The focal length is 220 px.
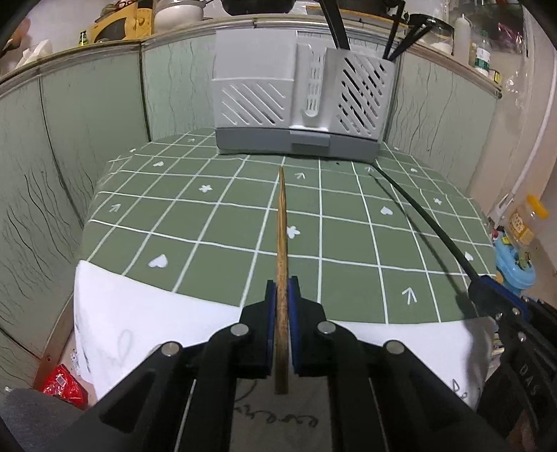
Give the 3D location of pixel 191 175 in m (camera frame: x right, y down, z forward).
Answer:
(-0.104, -0.060, 0.246)

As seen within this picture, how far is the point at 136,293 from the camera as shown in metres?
0.127

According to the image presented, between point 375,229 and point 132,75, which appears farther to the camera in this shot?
point 132,75

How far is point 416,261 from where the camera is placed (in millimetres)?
164

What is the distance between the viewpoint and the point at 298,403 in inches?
3.37

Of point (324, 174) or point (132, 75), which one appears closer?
point (324, 174)

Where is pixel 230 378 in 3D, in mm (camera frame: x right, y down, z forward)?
(-14, 45, 53)

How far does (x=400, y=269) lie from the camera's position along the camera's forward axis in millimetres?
157

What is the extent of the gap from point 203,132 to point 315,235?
32.0cm

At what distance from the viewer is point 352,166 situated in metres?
0.289

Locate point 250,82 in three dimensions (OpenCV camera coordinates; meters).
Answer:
(-0.035, -0.181, 0.234)

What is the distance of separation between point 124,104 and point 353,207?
2.754 ft

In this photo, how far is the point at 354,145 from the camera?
28.5cm

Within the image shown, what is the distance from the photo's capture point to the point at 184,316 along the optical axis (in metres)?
0.121

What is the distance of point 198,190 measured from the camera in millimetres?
222

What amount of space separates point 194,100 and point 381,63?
0.657 metres

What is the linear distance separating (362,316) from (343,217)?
0.322 ft

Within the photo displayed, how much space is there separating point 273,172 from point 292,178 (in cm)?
2.6

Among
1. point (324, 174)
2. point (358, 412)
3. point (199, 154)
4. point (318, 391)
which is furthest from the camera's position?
point (199, 154)

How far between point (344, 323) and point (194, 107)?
0.804 metres

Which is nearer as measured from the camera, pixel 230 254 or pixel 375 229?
pixel 230 254

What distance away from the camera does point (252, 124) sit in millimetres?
272

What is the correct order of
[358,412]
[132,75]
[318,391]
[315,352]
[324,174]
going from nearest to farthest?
[358,412]
[315,352]
[318,391]
[324,174]
[132,75]
